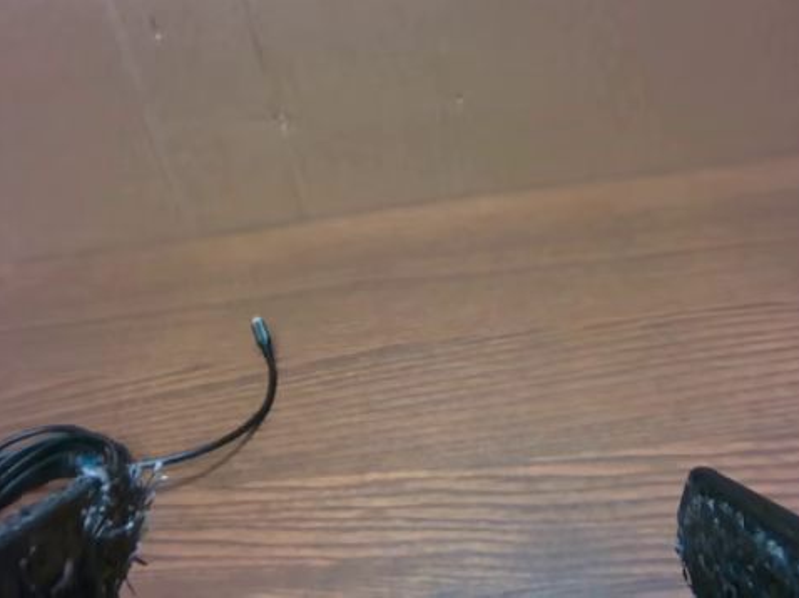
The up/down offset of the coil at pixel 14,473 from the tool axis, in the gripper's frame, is 0.175 metres down.
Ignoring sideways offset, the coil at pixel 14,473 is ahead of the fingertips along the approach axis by 0.190 metres.
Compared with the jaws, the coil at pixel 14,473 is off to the left.
